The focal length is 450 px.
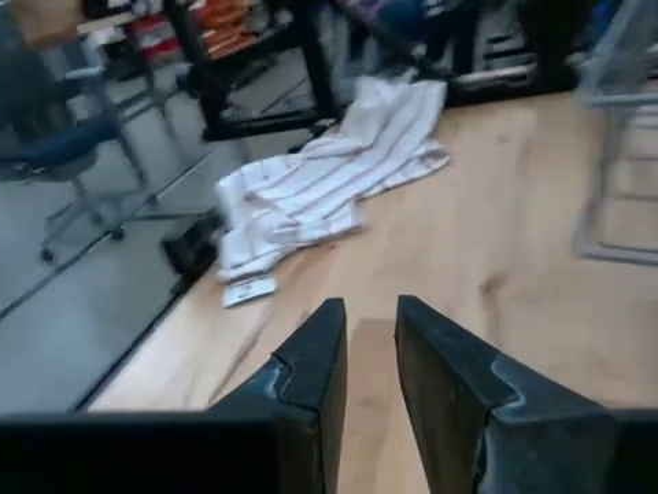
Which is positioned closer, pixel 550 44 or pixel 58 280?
pixel 550 44

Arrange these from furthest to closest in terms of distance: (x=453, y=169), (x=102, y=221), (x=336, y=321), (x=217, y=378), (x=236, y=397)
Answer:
(x=102, y=221) → (x=453, y=169) → (x=217, y=378) → (x=336, y=321) → (x=236, y=397)

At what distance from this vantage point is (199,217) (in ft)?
1.547

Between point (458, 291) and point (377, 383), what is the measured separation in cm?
10.2

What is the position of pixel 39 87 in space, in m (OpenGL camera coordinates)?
(-2.091, 1.151, -3.170)

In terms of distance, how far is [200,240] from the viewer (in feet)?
1.521

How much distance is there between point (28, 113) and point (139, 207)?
1.114 m

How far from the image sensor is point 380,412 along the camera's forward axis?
272mm

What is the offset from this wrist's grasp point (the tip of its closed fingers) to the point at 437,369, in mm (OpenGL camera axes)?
(9, -3, 31)

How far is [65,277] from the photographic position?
232.5 cm

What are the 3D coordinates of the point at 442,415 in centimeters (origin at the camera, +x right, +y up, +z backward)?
(2.0, -2.9, -7.8)

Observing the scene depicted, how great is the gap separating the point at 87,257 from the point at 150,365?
8.022 feet

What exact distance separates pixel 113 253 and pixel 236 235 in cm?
226.4

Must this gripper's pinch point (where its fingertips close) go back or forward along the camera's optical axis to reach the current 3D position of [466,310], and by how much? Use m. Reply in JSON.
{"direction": "forward", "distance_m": 0.215}

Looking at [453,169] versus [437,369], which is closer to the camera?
[437,369]

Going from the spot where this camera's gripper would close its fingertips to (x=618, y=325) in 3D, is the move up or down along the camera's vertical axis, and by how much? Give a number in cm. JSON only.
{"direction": "down", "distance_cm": 3.2}

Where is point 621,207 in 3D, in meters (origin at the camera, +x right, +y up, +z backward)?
(0.254, 0.034, -0.383)

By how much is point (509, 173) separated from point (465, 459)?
1.523 feet

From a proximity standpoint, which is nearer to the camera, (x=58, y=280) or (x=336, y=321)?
(x=336, y=321)

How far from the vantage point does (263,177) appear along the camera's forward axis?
0.572 metres

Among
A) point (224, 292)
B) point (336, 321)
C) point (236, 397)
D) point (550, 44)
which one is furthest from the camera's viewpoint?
point (550, 44)

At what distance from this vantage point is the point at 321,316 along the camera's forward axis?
0.092m

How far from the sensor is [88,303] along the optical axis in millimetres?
2038

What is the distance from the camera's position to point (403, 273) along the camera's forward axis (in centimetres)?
38.1

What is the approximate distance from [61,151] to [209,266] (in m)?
2.529

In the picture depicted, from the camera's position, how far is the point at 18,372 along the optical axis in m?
1.731

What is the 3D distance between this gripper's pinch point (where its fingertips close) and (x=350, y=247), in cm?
32.6
